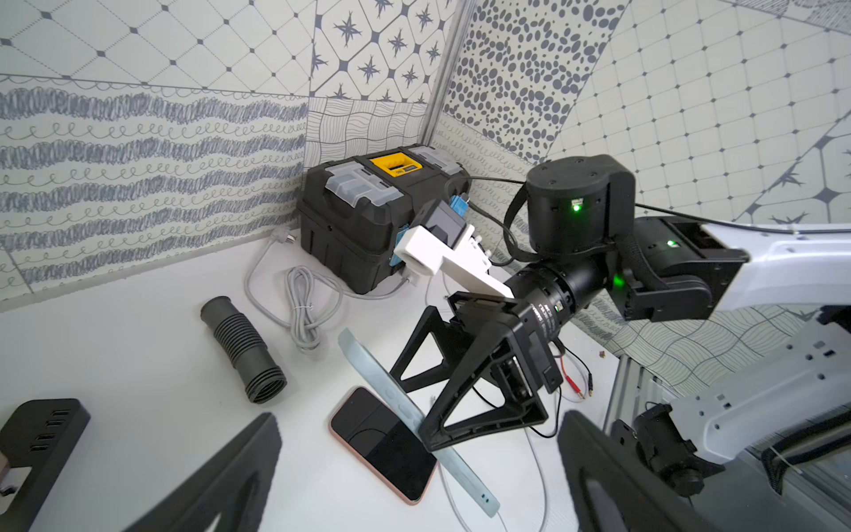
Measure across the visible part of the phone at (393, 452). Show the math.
True span ≈ 14.9 cm
Edge pixels: (342, 403), (427, 484)
Span in pixels = √((427 − 342)² + (484 − 403)²) = 117 px
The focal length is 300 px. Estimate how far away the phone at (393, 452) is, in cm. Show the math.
Depth = focal length × true span / span in pixels = 300 × 14.9 / 117 = 38.2 cm
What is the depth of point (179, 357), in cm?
41.0
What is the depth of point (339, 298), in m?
0.563
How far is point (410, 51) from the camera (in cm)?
69.9
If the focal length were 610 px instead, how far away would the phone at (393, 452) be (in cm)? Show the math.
Depth = focal length × true span / span in pixels = 610 × 14.9 / 117 = 77.7 cm
